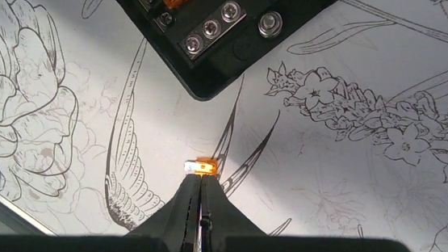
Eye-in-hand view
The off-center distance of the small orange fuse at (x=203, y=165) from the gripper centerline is 5 millimetres right.
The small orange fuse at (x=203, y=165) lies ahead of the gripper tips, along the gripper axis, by 23 millimetres.
